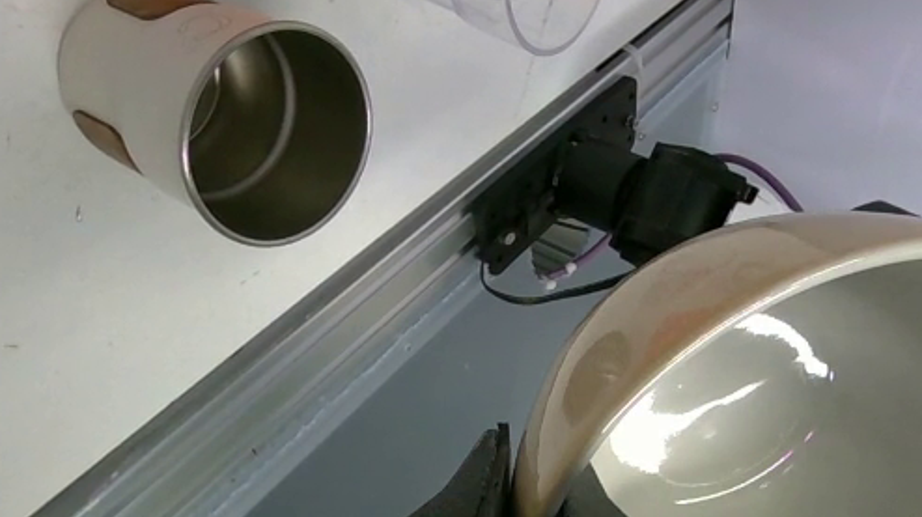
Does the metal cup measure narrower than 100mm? Yes.
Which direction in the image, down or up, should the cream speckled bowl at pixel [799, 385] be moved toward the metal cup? up
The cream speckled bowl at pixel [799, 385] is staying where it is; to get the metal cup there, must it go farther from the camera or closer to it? closer
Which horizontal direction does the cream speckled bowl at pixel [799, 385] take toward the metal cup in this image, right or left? left
